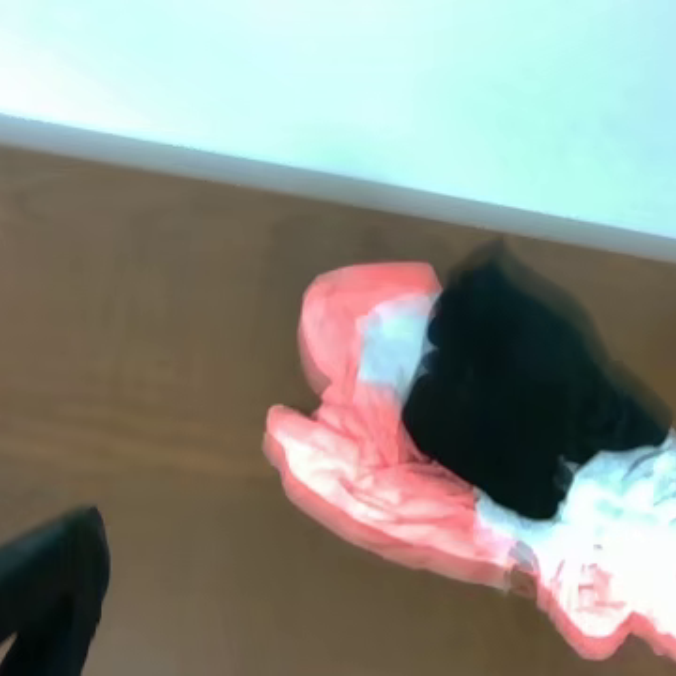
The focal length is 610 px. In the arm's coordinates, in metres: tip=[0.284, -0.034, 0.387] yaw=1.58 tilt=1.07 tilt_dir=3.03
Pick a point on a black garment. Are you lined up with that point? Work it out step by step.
Black garment: pixel (519, 404)
Spot straight below the gripper: below the image
Error right in the image: about 0.153 m
Error up in the image: about 0.215 m
Image right, in the arm's axes = (cos(yaw), sin(yaw)) = (cos(1.58), sin(1.58)) = (-0.009, 1.000)
Image up, in the arm's axes = (-sin(yaw), cos(yaw)) = (-1.000, -0.009)
Move = error right * image right + error up * image up = 0.153 * (-0.009, 1.000) + 0.215 * (-1.000, -0.009) = (-0.216, 0.151) m
Goal = tip + move = (0.284, -0.034) + (-0.216, 0.151) = (0.068, 0.117) m
Distance to move = sqrt((-0.216)^2 + 0.151^2) = 0.264 m
Lined up (within 0.02 m)? 0.264 >= 0.02, so no
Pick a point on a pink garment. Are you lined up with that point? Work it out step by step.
Pink garment: pixel (368, 487)
Spot straight below the gripper: below the image
Error right in the image: about 0.045 m
Error up in the image: about 0.160 m
Image right, in the arm's axes = (cos(yaw), sin(yaw)) = (cos(1.58), sin(1.58)) = (-0.009, 1.000)
Image up, in the arm's axes = (-sin(yaw), cos(yaw)) = (-1.000, -0.009)
Move = error right * image right + error up * image up = 0.045 * (-0.009, 1.000) + 0.160 * (-1.000, -0.009) = (-0.160, 0.044) m
Goal = tip + move = (0.284, -0.034) + (-0.160, 0.044) = (0.124, 0.010) m
Distance to move = sqrt((-0.160)^2 + 0.044^2) = 0.166 m
Lined up (within 0.02 m)? 0.166 >= 0.02, so no
